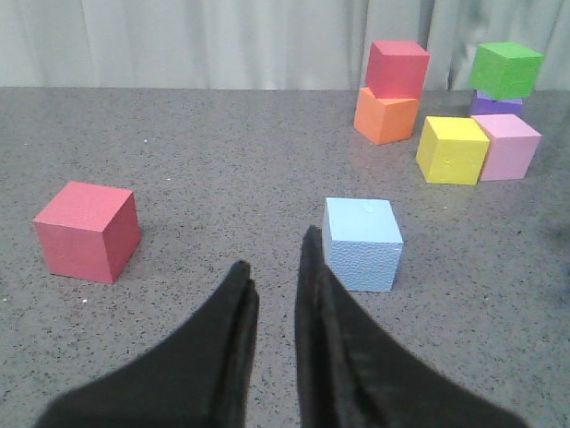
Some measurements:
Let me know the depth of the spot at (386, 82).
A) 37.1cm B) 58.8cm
B)
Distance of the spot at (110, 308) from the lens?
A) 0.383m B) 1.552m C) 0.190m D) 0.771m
A)
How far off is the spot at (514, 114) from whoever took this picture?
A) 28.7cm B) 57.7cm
B)
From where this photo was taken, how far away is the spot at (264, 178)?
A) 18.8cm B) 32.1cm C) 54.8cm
C)
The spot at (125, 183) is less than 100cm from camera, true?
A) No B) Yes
B)
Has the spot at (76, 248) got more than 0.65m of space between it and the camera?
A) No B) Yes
A)
